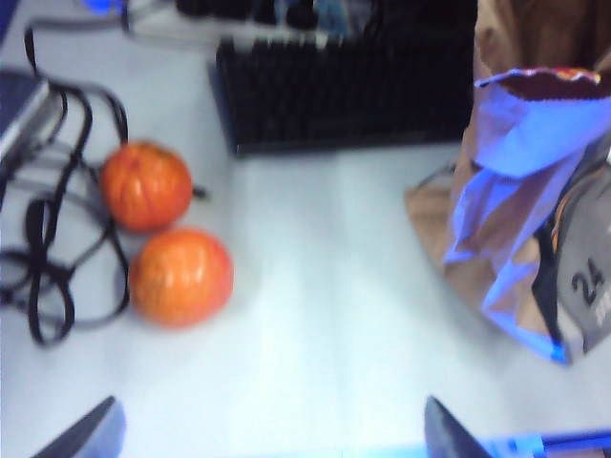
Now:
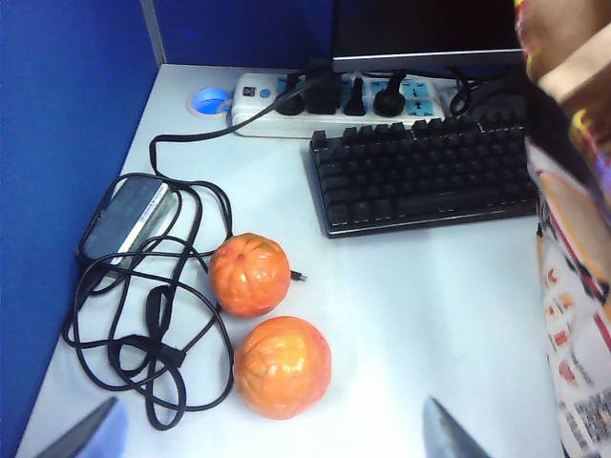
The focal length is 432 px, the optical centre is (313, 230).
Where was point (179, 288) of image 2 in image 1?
[65, 201]
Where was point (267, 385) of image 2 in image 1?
[164, 294]
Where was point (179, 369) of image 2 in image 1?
[67, 284]
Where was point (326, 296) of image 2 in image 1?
[231, 213]
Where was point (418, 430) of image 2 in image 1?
[315, 336]
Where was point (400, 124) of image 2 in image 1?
[313, 41]
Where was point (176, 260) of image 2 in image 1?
[61, 170]
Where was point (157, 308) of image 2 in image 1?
[39, 222]
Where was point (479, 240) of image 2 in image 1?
[383, 165]
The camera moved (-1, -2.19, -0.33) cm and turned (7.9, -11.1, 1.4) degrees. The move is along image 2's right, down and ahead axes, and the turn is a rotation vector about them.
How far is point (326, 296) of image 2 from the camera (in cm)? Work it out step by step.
Same point in image 1: (231, 213)
Lens distortion: small
With the camera's turn undone = (231, 213) rotated by (-7.9, 11.1, -1.4) degrees = (316, 274)
Shift in y = 274 - 296 = -22 px
Pixels from centre = 274 - 230 = 44 px
Depth = (focal length * move down - pixels from centre * move ahead) / shift = (432 * (-2.19) - 44 * (-0.33)) / (-22) = (-946.08 - (-14.52)) / (-22) = -931.56 / (-22) = 42.3 cm
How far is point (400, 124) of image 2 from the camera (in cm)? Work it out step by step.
Same point in image 1: (313, 41)
Lens distortion: small
With the camera's turn undone = (313, 41) rotated by (-7.9, 11.1, -1.4) degrees = (392, 105)
Shift in y = 105 - 124 = -19 px
Pixels from centre = 105 - 230 = -125 px
Depth = (focal length * move down - pixels from centre * move ahead) / shift = (432 * (-2.19) - (-125) * (-0.33)) / (-19) = (-946.08 - 41.25) / (-19) = -987.33 / (-19) = 52.0 cm
